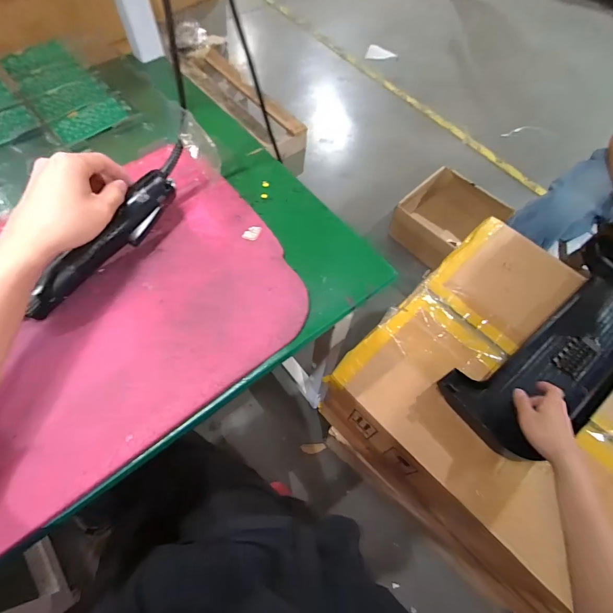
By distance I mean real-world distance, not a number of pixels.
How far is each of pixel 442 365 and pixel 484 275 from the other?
9.42 inches

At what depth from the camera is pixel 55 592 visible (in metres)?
0.80

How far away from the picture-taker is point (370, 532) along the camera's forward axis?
0.96 meters

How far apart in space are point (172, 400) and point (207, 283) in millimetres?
128

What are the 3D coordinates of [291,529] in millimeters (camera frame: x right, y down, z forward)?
(-19, 272, 441)

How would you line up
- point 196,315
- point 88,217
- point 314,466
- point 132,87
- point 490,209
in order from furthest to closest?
point 490,209, point 314,466, point 132,87, point 196,315, point 88,217

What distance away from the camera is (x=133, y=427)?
12.74 inches

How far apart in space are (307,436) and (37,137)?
92.4 centimetres

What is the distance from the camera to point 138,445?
1.043 feet

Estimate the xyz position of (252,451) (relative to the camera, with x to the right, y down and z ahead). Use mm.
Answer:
(-165, 445, 1104)

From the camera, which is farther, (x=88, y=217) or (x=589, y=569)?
(x=589, y=569)

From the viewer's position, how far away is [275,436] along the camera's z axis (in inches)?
43.34

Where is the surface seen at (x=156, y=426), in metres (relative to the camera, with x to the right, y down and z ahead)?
(-0.135, 0.109, 0.325)

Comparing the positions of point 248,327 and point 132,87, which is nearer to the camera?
point 248,327

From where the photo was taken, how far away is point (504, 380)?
637 mm

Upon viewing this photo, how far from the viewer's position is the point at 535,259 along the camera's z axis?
2.399 ft

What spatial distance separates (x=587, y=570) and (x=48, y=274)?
2.099 feet

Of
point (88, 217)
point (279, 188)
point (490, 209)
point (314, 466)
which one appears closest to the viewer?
point (88, 217)

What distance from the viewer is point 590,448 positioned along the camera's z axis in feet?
1.89

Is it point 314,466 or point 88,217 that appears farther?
point 314,466

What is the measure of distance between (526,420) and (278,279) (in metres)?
0.41

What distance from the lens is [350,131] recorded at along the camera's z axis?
6.646 ft

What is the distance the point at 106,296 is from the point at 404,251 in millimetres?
1144
